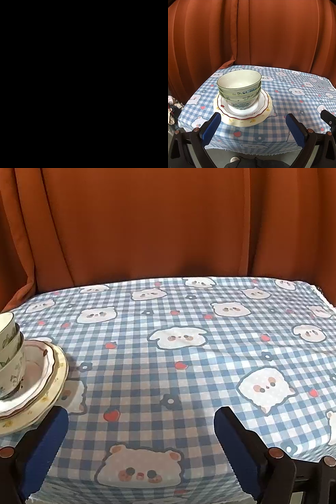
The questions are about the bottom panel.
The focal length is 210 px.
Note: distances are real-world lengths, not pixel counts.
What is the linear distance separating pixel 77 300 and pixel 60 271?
0.452 feet

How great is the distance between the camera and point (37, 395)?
0.223 metres

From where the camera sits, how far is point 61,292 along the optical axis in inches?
24.86

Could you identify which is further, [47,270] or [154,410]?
[47,270]

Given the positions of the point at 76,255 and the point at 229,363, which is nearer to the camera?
the point at 229,363

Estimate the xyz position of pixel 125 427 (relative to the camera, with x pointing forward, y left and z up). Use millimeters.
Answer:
(251, 53, -118)

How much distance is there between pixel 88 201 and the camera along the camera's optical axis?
488 millimetres

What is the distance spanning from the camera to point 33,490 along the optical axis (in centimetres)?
5.3

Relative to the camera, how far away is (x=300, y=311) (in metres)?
0.535

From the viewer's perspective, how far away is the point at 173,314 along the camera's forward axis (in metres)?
0.491

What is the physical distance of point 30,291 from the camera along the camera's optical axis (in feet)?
1.932

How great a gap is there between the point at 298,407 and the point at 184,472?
8.08 inches

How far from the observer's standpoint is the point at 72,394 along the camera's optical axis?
0.291 metres

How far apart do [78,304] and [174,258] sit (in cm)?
33.1

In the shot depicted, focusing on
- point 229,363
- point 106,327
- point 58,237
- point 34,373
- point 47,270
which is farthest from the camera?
point 47,270

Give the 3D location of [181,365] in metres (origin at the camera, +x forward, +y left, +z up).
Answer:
(0.351, -0.022, -0.049)

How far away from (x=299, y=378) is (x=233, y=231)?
1.599 ft

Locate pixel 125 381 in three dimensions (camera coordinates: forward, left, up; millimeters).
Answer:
(317, 65, -71)

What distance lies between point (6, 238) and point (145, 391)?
72.2 cm

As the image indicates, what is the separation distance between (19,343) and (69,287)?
0.474 metres

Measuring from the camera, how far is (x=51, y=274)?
59.4 cm

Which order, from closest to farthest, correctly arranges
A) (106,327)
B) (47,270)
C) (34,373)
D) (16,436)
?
(16,436)
(34,373)
(106,327)
(47,270)

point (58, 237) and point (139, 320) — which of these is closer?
point (139, 320)
